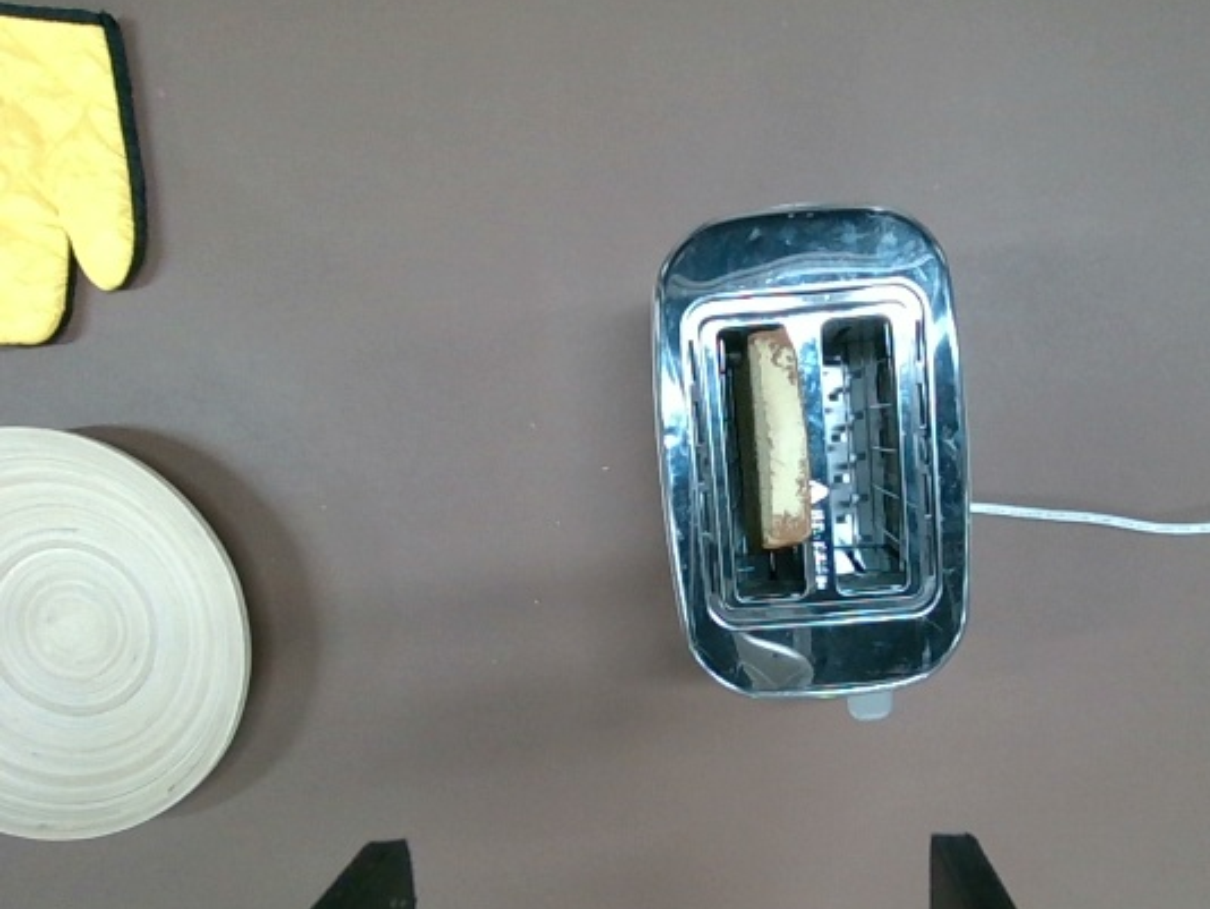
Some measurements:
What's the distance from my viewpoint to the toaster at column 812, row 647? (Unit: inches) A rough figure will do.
18 inches
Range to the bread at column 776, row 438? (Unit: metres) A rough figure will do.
0.40 metres
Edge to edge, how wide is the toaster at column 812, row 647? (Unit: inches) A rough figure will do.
6 inches
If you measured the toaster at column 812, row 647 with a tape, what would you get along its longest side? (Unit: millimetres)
245 millimetres
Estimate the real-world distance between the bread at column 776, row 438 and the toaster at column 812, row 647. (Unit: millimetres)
115 millimetres
